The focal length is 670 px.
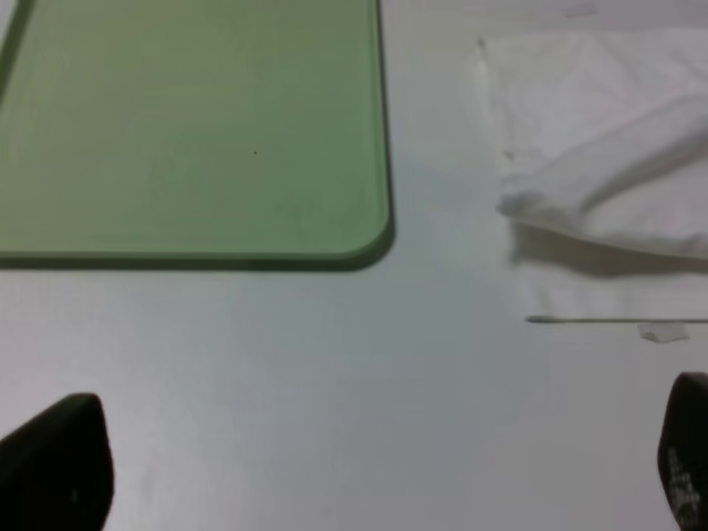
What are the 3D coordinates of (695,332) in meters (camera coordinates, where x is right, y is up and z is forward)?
(0.198, -0.041, 0.393)

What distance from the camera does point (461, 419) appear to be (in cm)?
35.8

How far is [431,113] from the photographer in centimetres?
46.7

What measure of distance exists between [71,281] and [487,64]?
0.32m

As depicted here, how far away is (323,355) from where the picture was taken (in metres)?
0.37

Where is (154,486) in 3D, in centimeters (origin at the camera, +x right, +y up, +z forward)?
(-9.7, -11.0, 33.2)

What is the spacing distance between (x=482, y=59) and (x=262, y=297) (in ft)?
0.82

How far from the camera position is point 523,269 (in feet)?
1.34

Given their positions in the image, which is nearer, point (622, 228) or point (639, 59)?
point (622, 228)

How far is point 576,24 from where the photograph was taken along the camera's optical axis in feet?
1.71

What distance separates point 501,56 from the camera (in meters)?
0.49

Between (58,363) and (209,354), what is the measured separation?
0.08 meters

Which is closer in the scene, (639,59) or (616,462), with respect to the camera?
(616,462)

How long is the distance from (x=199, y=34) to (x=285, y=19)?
0.07 meters

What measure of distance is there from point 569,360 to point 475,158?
148 mm

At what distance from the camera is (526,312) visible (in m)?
0.39

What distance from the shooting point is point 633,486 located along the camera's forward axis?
13.59 inches

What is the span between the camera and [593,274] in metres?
0.41

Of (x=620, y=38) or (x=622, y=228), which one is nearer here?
(x=622, y=228)

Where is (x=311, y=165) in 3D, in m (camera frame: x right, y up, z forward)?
(-0.027, 0.063, 0.438)

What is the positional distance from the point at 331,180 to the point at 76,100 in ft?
0.59
